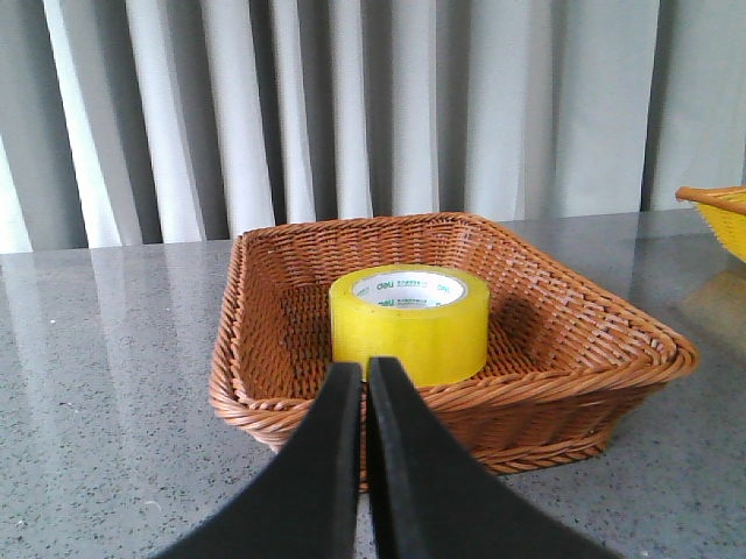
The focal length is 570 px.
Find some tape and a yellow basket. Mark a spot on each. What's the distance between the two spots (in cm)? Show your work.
Tape: at (415, 313), depth ≈ 35.5 cm
Yellow basket: at (720, 206), depth ≈ 57.5 cm
Difference across the image ≈ 33.1 cm
Depth difference = 57.5 - 35.5 = 22.0 cm
Total distance = √(difference across the image² + depth difference²) = √(33.1² + 22.0²) = 39.7 cm
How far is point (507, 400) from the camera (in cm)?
25.4
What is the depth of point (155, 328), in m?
0.499
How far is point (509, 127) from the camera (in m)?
0.769
